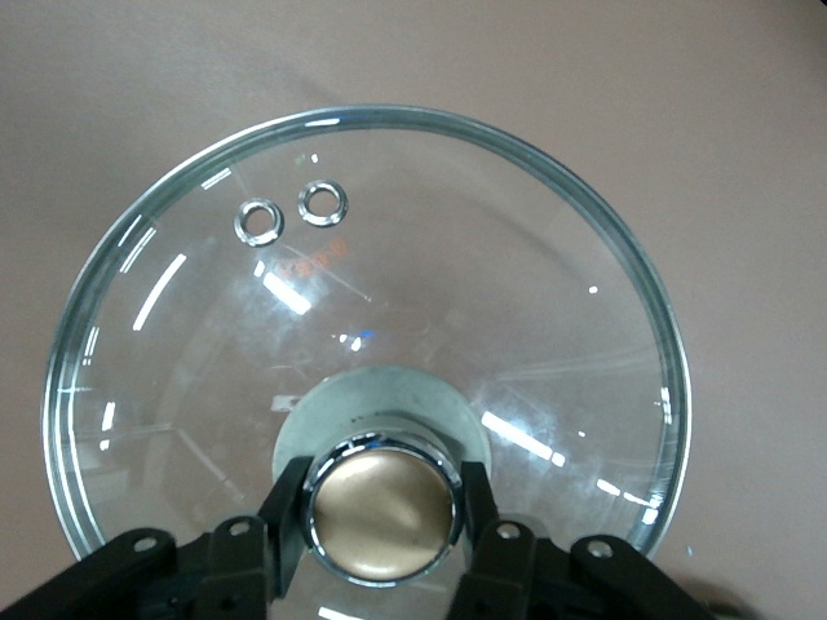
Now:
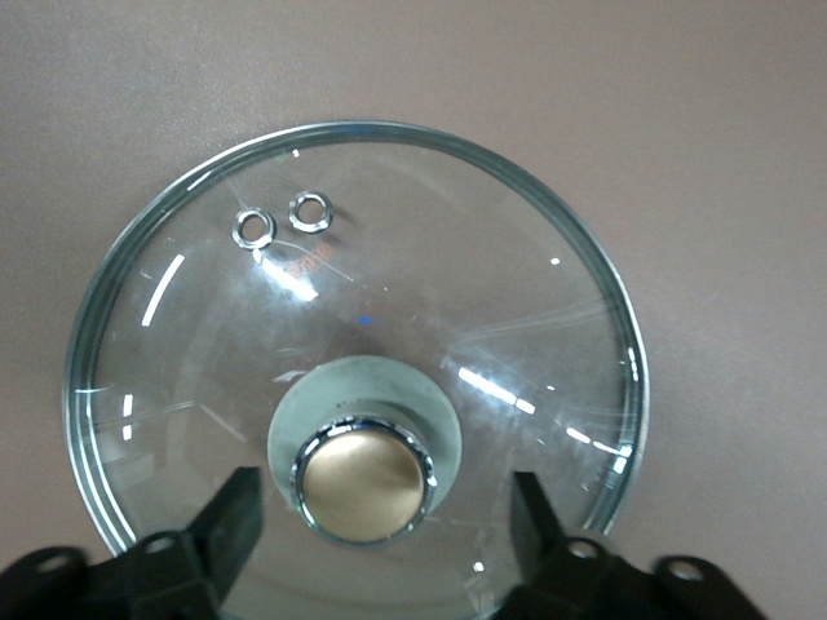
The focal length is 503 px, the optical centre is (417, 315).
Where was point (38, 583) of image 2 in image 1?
on the gripper
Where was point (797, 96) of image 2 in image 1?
[650, 203]
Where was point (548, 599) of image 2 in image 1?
on the gripper
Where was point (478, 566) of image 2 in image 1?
hidden
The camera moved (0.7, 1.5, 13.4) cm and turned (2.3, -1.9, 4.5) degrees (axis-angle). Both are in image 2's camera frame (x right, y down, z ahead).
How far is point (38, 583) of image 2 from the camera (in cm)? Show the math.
In image 1: it moves with the camera, so can't triangulate
Estimated depth ≈ 9.4 cm
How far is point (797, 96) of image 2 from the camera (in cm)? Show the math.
In image 1: (650, 203)
Lens distortion: small
With the camera's turn undone = (650, 203) rotated by (-2.3, 1.9, -4.5) degrees = (660, 204)
Parallax in x = 660 - 797 = -137 px
Pixels from centre = 660 - 417 = 243 px
Depth = (focal length × move right - pixels from centre × move ahead) / parallax = (503 × 0.7 - 243 × 13.4) / (-137) = (352.1 - 3256.2) / (-137) = -2904.1 / (-137) = 21.2 cm
